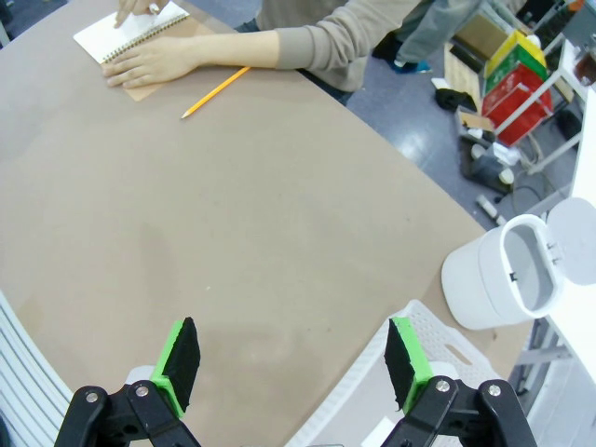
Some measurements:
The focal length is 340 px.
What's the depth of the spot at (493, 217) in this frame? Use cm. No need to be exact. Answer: 164 centimeters
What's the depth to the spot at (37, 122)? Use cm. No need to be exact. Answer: 43 centimeters
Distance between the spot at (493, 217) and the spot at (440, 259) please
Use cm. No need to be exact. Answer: 144 centimeters
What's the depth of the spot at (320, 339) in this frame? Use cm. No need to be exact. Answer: 41 centimeters
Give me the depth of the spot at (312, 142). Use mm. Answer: 509 millimeters
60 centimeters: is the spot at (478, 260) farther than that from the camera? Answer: no
